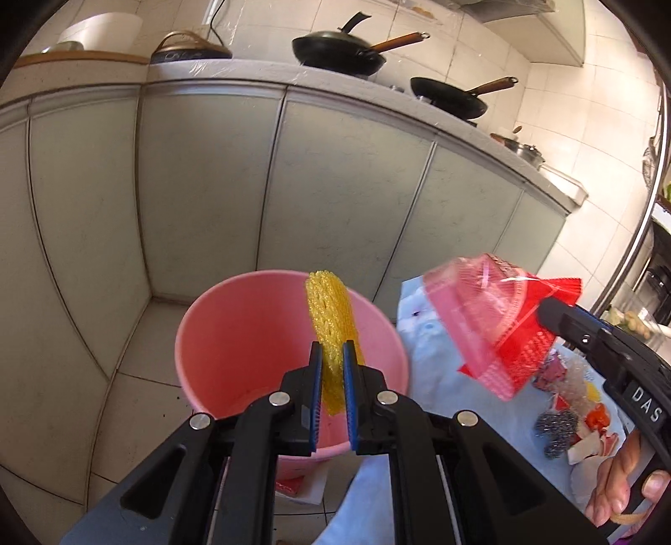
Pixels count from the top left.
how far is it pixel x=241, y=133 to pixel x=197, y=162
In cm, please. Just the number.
13.4
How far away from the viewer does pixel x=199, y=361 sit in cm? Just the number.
22.4
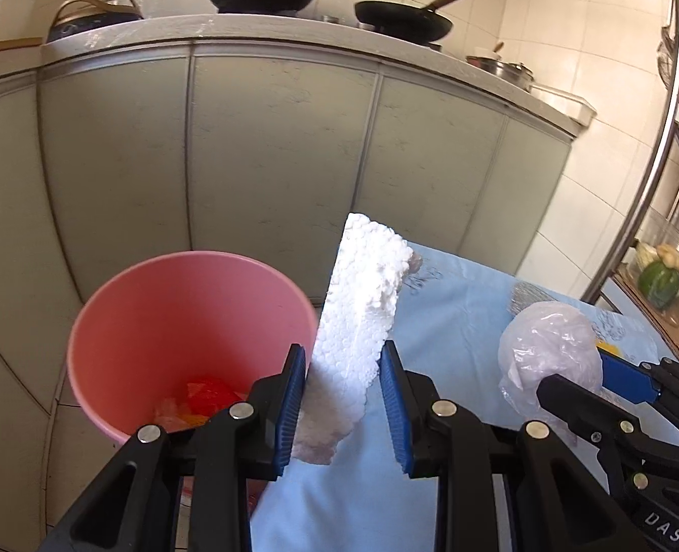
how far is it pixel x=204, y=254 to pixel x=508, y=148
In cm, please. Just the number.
85.3
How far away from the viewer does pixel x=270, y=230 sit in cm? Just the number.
73.5
